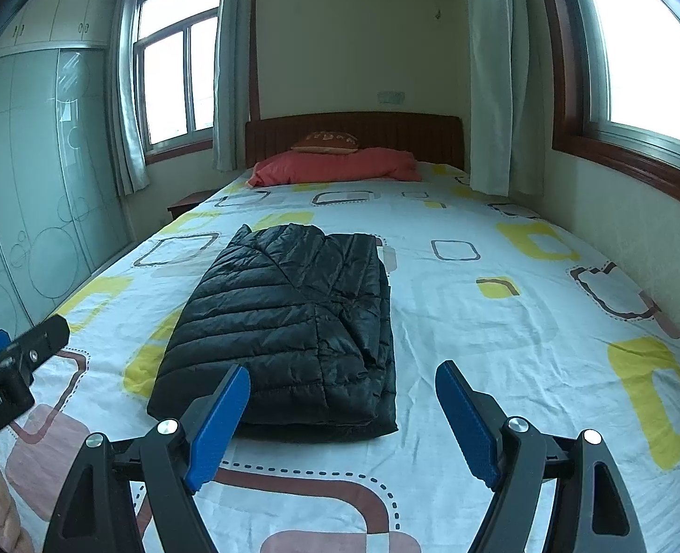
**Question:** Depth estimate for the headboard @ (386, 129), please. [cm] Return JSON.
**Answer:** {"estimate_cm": 169.2}

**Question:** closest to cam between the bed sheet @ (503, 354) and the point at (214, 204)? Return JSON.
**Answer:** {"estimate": "bed sheet @ (503, 354)"}

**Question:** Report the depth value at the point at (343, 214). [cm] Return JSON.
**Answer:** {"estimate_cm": 91.0}

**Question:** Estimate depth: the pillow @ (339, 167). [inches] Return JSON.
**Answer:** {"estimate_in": 54.8}

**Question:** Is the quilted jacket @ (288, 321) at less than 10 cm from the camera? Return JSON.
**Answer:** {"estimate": false}

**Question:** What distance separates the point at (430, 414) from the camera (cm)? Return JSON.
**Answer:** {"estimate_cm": 27.7}

